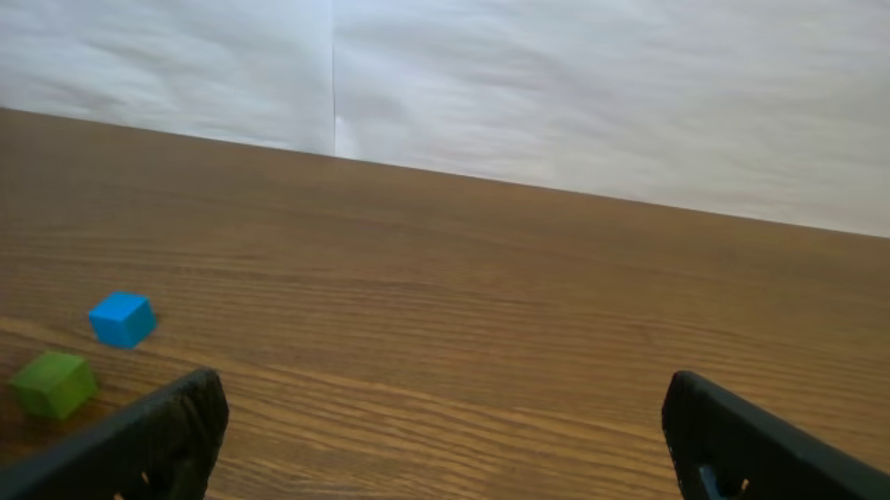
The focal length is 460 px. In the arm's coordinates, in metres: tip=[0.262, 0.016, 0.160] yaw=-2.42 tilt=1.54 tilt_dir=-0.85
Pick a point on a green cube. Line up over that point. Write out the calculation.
Green cube: pixel (52, 385)
Spot straight below the gripper: below the picture
Gap right in the picture ≈ -0.212 m
Gap up in the picture ≈ 0.109 m
Picture right, in the arm's axes = (cos(yaw), sin(yaw)) = (cos(-2.42), sin(-2.42)) = (-0.751, -0.661)
Picture up, in the arm's axes = (-sin(yaw), cos(yaw)) = (0.661, -0.751)
Move = gap right × picture right + gap up × picture up = -0.212 × (-0.751, -0.661) + 0.109 × (0.661, -0.751) = (0.231, 0.058) m
Target = tip + move = (0.262, 0.016) + (0.231, 0.058) = (0.493, 0.074) m
Length of the move = √(0.231² + 0.058²) = 0.238 m
Lined up already (within 0.02 m)? 0.238 ≥ 0.02, so no
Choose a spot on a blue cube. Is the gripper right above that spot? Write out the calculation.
Blue cube: pixel (121, 318)
Spot straight below the gripper: below the picture
Gap right in the picture ≈ -0.212 m
Gap up in the picture ≈ 0.171 m
Picture right, in the arm's axes = (cos(yaw), sin(yaw)) = (cos(-2.42), sin(-2.42)) = (-0.751, -0.661)
Picture up, in the arm's axes = (-sin(yaw), cos(yaw)) = (0.661, -0.751)
Move = gap right × picture right + gap up × picture up = -0.212 × (-0.751, -0.661) + 0.171 × (0.661, -0.751) = (0.272, 0.012) m
Target = tip + move = (0.262, 0.016) + (0.272, 0.012) = (0.534, 0.028) m
Length of the move = √(0.272² + 0.012²) = 0.272 m
Lined up (within 0.02 m)? 0.272 ≥ 0.02, so no
